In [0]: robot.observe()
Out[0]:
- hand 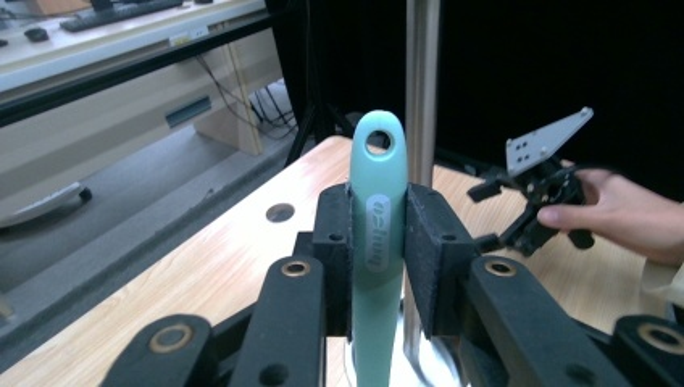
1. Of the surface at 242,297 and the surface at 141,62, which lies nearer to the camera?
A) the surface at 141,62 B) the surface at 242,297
B
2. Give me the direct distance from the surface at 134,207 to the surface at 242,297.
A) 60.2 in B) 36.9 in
A
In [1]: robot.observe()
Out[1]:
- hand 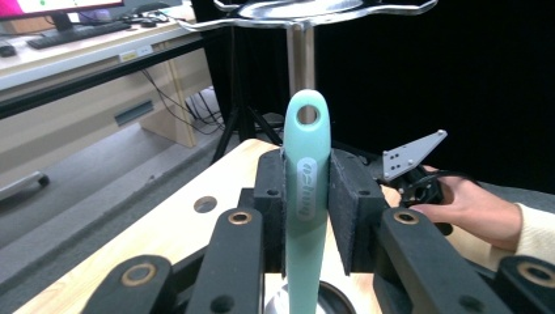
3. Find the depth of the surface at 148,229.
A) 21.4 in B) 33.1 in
A
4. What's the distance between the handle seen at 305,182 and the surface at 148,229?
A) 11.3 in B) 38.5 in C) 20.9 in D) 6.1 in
C
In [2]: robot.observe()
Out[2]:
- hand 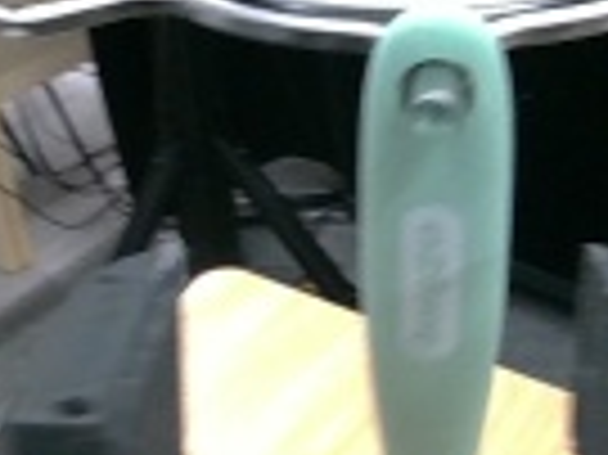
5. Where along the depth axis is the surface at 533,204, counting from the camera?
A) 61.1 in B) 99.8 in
A
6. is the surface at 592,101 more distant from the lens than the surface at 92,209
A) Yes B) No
B
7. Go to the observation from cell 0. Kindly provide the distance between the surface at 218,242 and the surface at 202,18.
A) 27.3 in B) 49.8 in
B
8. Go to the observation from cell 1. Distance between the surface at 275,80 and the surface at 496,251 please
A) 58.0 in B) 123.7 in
A
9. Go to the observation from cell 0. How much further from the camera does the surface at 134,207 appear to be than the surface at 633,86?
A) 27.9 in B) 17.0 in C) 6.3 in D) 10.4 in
A
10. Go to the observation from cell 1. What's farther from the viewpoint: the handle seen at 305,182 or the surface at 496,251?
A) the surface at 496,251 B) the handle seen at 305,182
A
